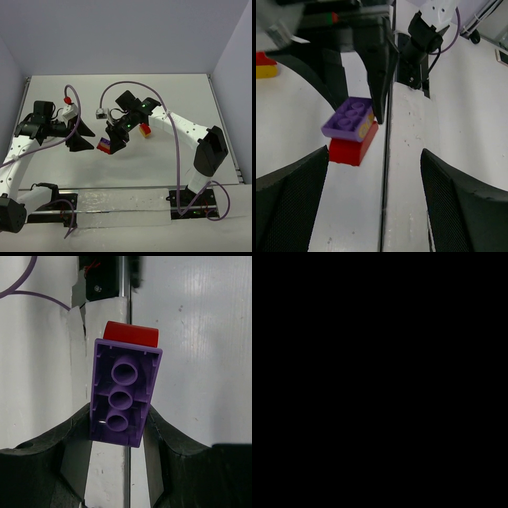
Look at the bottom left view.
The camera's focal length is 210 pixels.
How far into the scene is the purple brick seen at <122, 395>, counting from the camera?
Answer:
~10.7 cm.
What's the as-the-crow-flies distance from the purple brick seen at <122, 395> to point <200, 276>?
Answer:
~26.1 cm.
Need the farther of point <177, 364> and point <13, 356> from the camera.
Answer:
Point <13, 356>.
